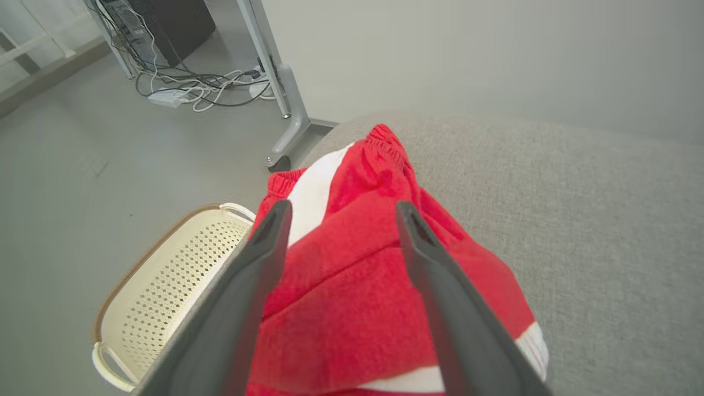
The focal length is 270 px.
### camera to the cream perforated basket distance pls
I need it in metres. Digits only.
0.514

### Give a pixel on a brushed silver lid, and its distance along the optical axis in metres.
No brushed silver lid visible

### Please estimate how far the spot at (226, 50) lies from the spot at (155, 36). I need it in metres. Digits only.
0.329

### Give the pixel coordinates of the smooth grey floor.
(66, 165)

